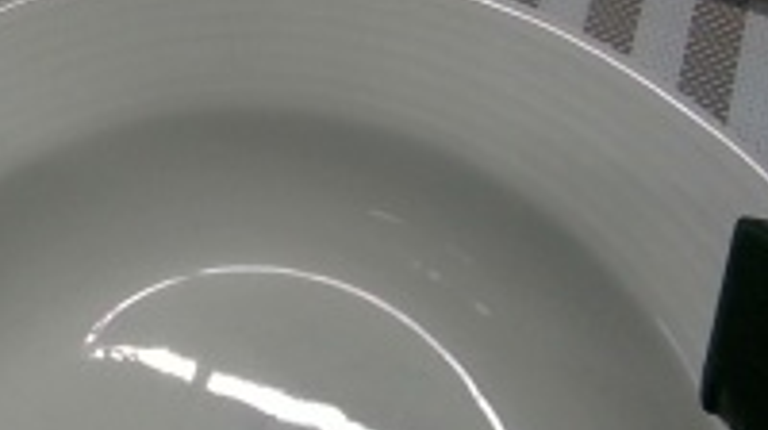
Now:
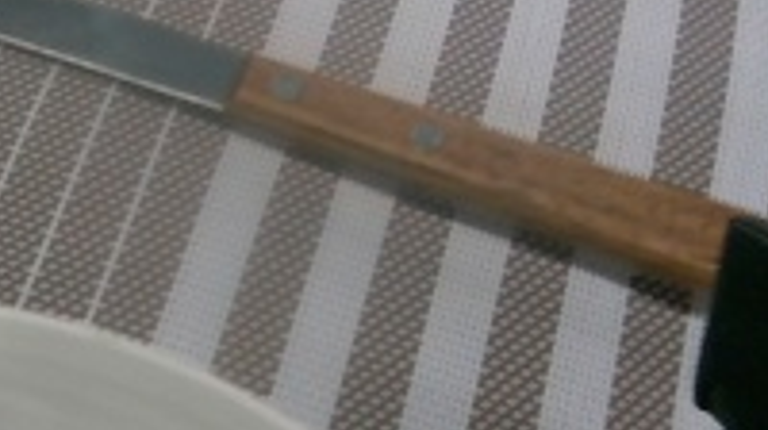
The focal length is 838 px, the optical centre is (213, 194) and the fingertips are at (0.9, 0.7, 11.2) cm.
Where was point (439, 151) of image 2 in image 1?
out of view
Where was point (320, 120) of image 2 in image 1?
out of view
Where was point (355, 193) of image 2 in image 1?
out of view
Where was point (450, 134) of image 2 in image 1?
out of view
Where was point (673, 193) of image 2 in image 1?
out of view
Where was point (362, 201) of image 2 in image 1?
out of view
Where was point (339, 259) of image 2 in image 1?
[559, 4]
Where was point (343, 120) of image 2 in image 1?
out of view
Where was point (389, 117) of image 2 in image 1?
out of view
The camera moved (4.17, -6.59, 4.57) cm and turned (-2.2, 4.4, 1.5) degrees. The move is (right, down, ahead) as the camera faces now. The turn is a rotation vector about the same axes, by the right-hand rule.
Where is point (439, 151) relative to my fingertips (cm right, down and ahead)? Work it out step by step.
In image 1: out of view, so can't triangulate
Depth by eye ≈ 14.9 cm
Right of the camera = (x - centre x) · depth / focal length = (439 - 213) · 14.9 / 838 = 4.0 cm
Down from the camera = (y - centre y) · depth / focal length = (151 - 194) · 14.9 / 838 = -0.8 cm
From the fingertips = (right, down, depth) - fingertips = (4.0, -0.8, 14.9) - (0.9, 0.7, 11.2) = (3.1, -1.5, 3.7) cm
Is that point where the fingertips would close? no
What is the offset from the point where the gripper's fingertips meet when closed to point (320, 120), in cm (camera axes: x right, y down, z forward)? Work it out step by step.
In image 1: out of view, so can't triangulate
Depth by eye ≈ 15.2 cm
Right of the camera = (x - centre x) · depth / focal length = (320 - 213) · 15.2 / 838 = 1.9 cm
Down from the camera = (y - centre y) · depth / focal length = (120 - 194) · 15.2 / 838 = -1.3 cm
From the fingertips = (right, down, depth) - fingertips = (1.9, -1.3, 15.2) - (0.9, 0.7, 11.2) = (1.0, -2.0, 4.0) cm
Is that point where the fingertips would close? no
